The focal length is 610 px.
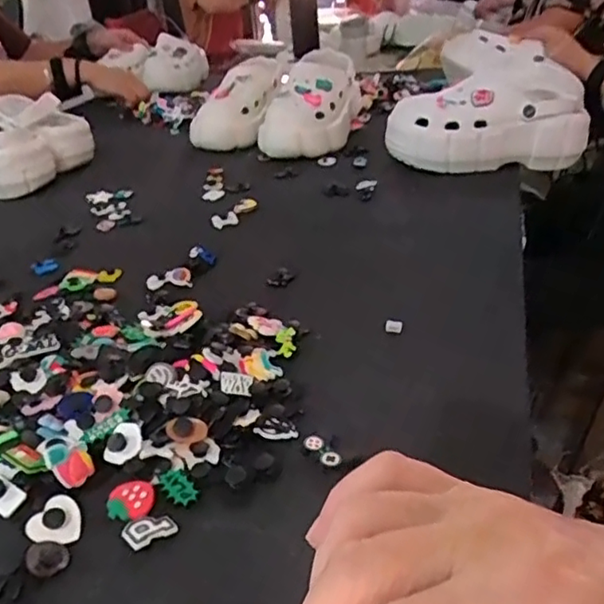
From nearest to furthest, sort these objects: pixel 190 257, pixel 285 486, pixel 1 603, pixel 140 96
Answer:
1. pixel 1 603
2. pixel 285 486
3. pixel 190 257
4. pixel 140 96

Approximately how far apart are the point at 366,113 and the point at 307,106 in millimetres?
300

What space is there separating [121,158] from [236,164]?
20.2 centimetres

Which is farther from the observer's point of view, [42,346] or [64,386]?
[42,346]

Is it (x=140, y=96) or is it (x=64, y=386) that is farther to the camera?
(x=140, y=96)

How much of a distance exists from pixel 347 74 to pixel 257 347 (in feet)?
2.364

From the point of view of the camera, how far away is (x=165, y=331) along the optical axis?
493 mm

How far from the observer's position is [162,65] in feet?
4.779

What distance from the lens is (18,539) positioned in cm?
32.4

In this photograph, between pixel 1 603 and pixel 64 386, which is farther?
pixel 64 386

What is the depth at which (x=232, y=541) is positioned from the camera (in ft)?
1.036

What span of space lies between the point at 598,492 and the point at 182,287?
416mm

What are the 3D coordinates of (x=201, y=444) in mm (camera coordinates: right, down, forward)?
(-61, 86, 368)

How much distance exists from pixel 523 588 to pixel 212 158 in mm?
891

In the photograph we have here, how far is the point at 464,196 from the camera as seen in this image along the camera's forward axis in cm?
76.0

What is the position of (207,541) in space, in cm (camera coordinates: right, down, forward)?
(-4.9, 12.5, 31.7)

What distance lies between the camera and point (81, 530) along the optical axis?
0.331 m

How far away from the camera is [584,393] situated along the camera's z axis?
1364 mm

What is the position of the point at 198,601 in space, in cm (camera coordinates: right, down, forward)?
(-4.9, 14.1, 28.6)

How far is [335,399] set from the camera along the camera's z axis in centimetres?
41.7

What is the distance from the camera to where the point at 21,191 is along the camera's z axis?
32.99 inches

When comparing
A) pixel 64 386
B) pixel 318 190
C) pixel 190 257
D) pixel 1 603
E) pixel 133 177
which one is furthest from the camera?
pixel 133 177

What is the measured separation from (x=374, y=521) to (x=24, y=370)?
33.6 centimetres
